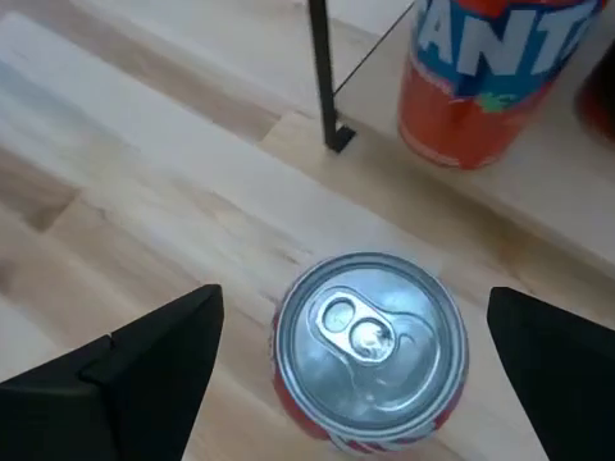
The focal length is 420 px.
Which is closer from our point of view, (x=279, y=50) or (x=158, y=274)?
(x=158, y=274)

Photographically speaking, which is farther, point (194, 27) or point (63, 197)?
point (194, 27)

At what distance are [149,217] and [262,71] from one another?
0.14 metres

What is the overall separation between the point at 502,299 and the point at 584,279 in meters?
0.17

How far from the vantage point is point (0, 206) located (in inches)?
11.53

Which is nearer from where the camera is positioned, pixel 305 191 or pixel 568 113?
pixel 568 113

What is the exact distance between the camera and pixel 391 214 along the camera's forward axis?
25.6 centimetres

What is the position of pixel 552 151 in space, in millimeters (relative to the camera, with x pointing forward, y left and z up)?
(213, -128, 41)

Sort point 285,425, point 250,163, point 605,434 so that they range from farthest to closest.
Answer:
point 250,163
point 285,425
point 605,434

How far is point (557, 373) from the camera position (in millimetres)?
79

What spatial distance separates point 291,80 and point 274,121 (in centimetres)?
3.7

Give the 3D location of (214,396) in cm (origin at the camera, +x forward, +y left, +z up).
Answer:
(23.0, 5.1, -9.1)

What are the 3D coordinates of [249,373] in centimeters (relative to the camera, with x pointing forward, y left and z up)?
(23.2, 3.2, -7.9)

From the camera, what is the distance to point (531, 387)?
87 millimetres

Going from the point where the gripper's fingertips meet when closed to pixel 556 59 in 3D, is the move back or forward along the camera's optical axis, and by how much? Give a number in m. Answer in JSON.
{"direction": "forward", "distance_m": 0.034}

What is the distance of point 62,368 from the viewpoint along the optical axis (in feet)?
0.21

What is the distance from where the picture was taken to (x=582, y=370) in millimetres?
72

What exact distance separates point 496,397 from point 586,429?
155mm

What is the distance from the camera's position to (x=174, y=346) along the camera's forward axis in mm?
79

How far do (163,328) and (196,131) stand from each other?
24.3cm

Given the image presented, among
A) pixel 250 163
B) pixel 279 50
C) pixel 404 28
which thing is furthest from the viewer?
pixel 279 50

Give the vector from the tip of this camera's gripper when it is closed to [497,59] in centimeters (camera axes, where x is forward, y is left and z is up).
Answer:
(3.2, -5.1, 7.8)

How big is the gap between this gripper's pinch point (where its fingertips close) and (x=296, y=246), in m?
0.15

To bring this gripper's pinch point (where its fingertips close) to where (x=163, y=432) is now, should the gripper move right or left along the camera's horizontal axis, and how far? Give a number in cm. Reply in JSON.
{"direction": "left", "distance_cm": 4.0}

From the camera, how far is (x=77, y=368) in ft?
0.21

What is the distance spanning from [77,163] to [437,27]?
26.0 centimetres

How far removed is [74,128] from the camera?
311 mm
